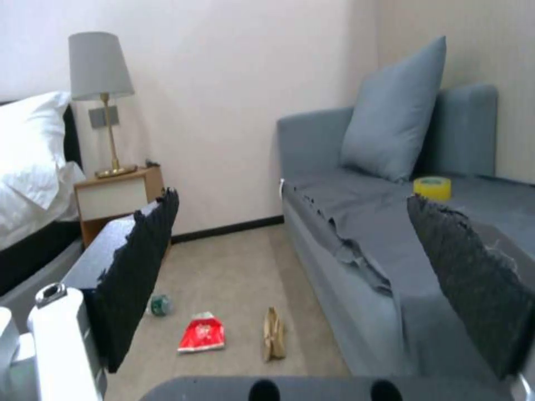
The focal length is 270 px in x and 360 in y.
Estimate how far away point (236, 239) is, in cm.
187.6
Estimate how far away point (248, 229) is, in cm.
200.4
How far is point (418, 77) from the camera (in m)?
1.167
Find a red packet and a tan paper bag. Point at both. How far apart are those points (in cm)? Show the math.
Red packet: pixel (205, 330), depth: about 98.6 cm
Tan paper bag: pixel (273, 326), depth: about 95.8 cm
Gap in the image plane: about 25.0 cm
Depth gap = 98.6 - 95.8 = 2.8 cm
Straight-line distance = sqrt(gap in the image plane^2 + depth gap^2) = sqrt(25.0^2 + 2.8^2) = 25.2 cm
